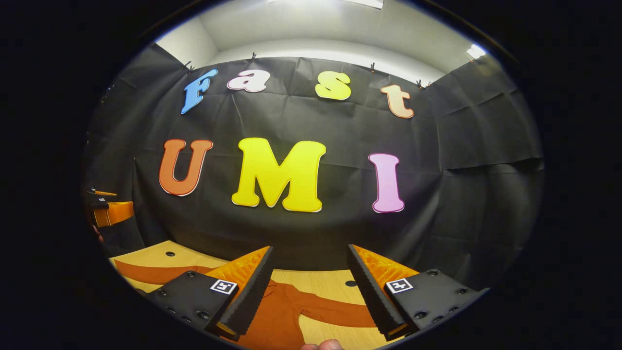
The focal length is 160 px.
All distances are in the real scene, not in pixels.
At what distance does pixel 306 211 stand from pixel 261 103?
611mm

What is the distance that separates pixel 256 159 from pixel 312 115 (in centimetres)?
35.2

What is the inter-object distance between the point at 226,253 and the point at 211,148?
0.554 metres

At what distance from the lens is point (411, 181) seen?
0.667m

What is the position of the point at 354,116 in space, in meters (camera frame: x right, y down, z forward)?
(0.224, -0.364, 0.723)

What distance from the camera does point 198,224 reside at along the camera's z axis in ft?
1.767

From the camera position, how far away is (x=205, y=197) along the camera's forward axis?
55.0 centimetres

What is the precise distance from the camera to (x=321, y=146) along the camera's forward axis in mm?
641

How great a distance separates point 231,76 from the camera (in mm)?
647

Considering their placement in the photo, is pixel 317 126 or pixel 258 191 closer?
pixel 258 191

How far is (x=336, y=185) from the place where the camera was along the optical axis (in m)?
0.612

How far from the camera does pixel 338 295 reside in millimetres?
430

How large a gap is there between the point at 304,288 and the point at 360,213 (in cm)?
42.7

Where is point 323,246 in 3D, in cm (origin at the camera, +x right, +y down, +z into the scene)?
(5.0, 32.4, 60.2)

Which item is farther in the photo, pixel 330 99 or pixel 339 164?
pixel 330 99

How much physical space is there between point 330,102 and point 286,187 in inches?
21.48

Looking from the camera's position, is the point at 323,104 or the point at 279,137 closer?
the point at 279,137

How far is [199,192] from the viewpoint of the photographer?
1.798 ft

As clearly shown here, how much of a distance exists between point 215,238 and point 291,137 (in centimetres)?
61.8

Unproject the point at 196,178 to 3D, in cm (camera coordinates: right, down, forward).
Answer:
(-50.6, -0.1, 55.0)

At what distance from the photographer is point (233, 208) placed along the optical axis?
0.557 metres
